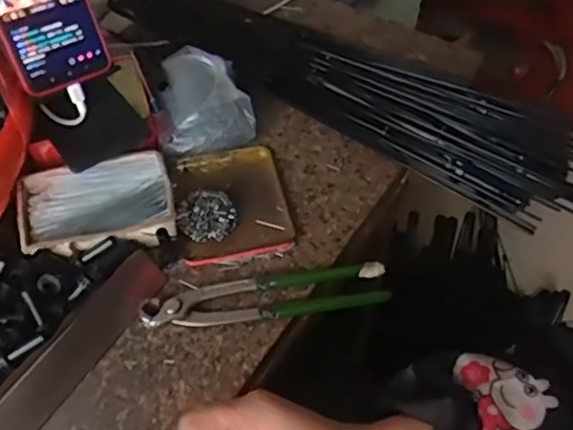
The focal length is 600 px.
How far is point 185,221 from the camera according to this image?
52.5 centimetres

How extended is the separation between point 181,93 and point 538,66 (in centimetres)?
115.1

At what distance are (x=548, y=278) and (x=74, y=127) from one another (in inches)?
49.02

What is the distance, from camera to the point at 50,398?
1.452ft

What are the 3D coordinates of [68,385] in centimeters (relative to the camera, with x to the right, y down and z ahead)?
(-16.5, 12.9, 45.1)

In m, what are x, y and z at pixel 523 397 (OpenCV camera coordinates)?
(0.132, 0.102, 0.337)

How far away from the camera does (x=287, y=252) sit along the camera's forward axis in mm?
524

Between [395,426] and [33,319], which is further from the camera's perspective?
[33,319]

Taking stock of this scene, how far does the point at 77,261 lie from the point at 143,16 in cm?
33.8

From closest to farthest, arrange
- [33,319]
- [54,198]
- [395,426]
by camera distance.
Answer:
1. [395,426]
2. [33,319]
3. [54,198]

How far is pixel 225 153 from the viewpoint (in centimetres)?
58.9

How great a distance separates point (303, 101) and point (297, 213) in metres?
0.13

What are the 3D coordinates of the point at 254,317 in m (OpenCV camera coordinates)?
(-0.026, 0.082, 0.479)

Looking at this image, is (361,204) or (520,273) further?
(520,273)

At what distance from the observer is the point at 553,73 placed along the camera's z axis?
148.6 cm

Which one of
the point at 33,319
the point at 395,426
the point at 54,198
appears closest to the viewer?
the point at 395,426

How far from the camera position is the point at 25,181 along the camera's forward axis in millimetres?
530

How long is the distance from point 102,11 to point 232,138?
0.27 metres

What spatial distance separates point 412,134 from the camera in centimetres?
59.0

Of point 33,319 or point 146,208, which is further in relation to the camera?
point 146,208

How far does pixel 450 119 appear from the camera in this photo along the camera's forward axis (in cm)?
59.3

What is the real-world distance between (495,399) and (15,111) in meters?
0.41

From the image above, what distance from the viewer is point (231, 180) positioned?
0.56 metres
